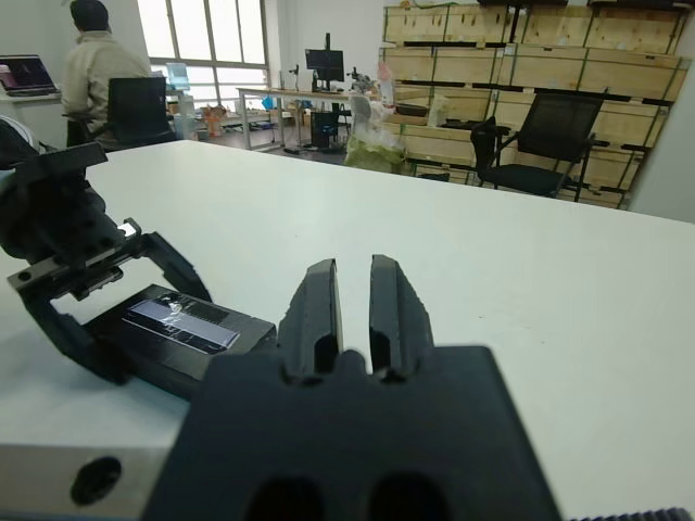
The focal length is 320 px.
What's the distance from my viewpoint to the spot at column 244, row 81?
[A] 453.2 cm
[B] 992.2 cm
[A]
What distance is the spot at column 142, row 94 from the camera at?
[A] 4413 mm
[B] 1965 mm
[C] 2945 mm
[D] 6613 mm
[B]
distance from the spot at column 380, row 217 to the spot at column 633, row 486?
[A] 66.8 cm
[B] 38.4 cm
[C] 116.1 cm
[B]
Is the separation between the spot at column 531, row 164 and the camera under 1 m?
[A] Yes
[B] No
[B]
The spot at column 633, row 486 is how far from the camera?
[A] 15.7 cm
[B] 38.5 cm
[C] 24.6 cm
[A]
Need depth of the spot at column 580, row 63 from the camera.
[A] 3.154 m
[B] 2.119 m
[B]
